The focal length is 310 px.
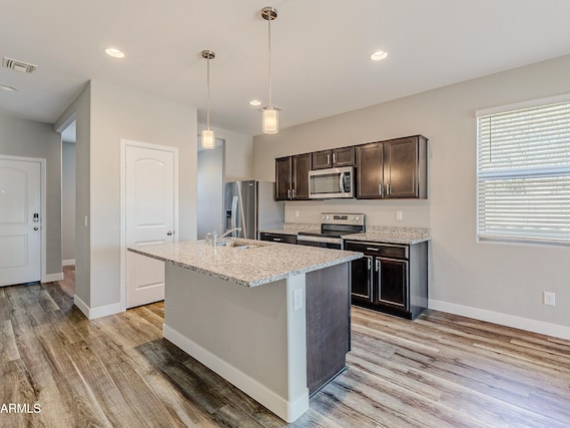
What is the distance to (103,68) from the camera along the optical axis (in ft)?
10.4

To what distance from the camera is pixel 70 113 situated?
4244 mm

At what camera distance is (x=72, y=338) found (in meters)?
2.96

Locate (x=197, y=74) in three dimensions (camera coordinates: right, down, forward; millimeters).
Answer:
(-932, -1492, 3294)

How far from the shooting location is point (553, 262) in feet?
9.61

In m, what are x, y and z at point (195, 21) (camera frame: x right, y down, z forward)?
(-0.69, -1.48, 2.37)

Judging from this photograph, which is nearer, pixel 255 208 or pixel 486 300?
pixel 486 300

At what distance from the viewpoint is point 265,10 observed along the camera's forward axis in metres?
2.23

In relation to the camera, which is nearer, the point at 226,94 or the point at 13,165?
the point at 226,94

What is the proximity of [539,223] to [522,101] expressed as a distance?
124 cm

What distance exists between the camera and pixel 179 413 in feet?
6.14

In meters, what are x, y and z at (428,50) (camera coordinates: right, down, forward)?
(1.31, -1.49, 2.77)

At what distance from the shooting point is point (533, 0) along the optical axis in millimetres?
2107

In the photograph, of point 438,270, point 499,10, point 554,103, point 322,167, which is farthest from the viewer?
point 322,167

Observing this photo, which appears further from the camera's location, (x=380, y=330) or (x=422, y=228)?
(x=422, y=228)

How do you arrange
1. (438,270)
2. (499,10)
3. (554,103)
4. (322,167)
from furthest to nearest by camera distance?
(322,167), (438,270), (554,103), (499,10)

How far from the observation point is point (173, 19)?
2.35 m

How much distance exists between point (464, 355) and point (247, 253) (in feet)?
6.61

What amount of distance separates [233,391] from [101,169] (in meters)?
2.83

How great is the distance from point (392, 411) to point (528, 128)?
9.93 ft

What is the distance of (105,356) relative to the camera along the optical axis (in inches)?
102

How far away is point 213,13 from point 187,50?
647 mm

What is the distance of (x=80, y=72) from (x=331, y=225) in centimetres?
361
